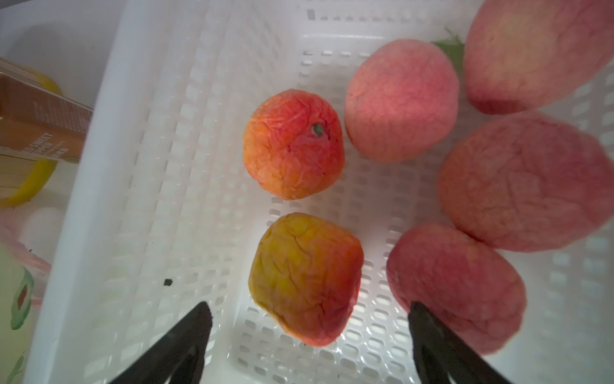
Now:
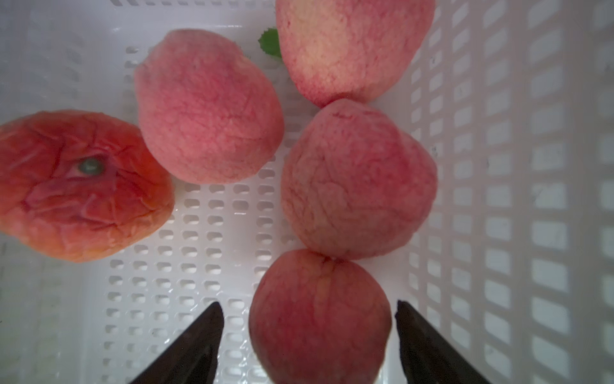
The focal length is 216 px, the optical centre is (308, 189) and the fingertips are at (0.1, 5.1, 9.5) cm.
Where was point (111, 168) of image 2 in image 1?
[326, 134]
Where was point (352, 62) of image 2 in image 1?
[548, 71]
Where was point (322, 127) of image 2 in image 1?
[519, 128]
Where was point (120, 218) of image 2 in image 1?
[328, 169]
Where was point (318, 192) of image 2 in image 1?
[507, 177]
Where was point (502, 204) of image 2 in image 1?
out of view
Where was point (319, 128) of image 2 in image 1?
[516, 129]
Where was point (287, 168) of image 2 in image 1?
[464, 155]
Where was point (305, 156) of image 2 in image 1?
[494, 148]
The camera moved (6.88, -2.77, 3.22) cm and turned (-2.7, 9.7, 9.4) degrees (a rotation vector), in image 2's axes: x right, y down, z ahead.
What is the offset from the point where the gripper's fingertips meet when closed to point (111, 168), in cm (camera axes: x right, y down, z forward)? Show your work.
Match in image 1: (326, 134)
Lens distortion: small
Without the rotation = (326, 134) rotated by (2.7, -9.7, -9.4) degrees = (279, 124)
Disparity in x = 279 - 111 = 168 px
Pixels from centre = 279 - 308 = -29 px
Depth = (focal length * move right - pixels from centre * move ahead) / disparity = (216 * 6.88 - (-29) * 3.22) / 168 = (1486.08 - (-93.38)) / 168 = 1579.46 / 168 = 9.4 cm
Right of the camera = (x - centre x) * depth / focal length = (111 - 308) * 9.4 / 216 = -8.6 cm
Down from the camera = (y - centre y) * depth / focal length = (168 - 189) * 9.4 / 216 = -0.9 cm
Offset = (right, down, depth) - fingertips = (-8.6, -0.9, 9.4) - (0.1, 5.1, 9.5) = (-8.7, -6.0, -0.1) cm
Would the fingertips close on that exact spot? no
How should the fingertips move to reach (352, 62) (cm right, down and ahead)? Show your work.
Match in image 1: (548, 71)
Lens distortion: small
Without the rotation = (548, 71) rotated by (2.7, -9.7, -9.4) degrees = (465, 45)
Disparity in x = 465 - 352 = 113 px
Pixels from centre = 465 - 308 = 157 px
Depth = (focal length * move right - pixels from centre * move ahead) / disparity = (216 * 6.88 - 157 * 3.22) / 113 = (1486.08 - 505.54) / 113 = 980.54 / 113 = 8.7 cm
Right of the camera: about 1.8 cm
Down from the camera: about -4.8 cm
Offset = (right, down, depth) - fingertips = (1.8, -4.8, 8.7) - (0.1, 5.1, 9.5) = (1.7, -9.9, -0.8) cm
Would the fingertips close on that exact spot? no
